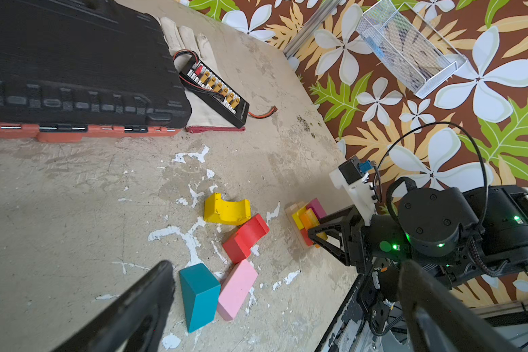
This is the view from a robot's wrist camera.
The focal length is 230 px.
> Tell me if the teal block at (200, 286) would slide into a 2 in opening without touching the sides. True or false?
True.
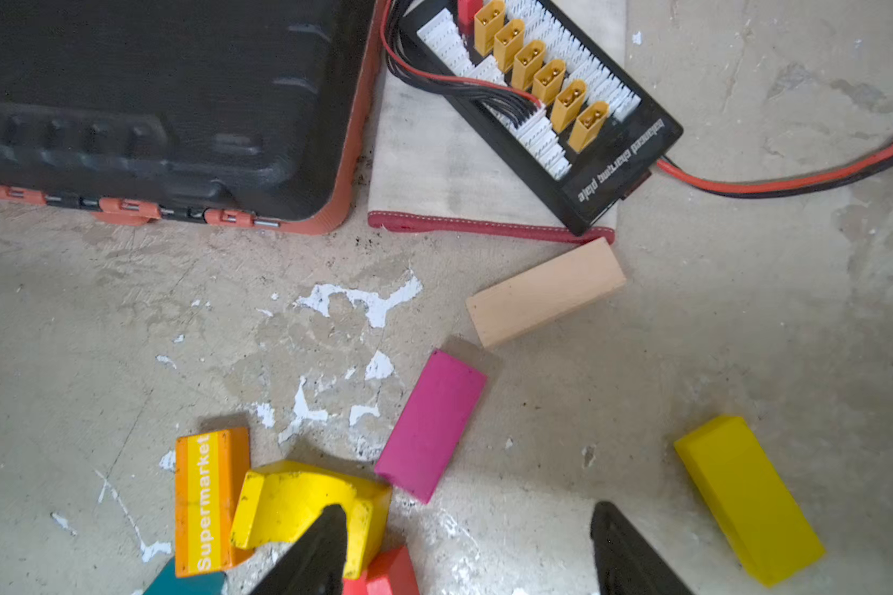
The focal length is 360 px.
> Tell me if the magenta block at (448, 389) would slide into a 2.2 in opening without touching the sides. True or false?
True.
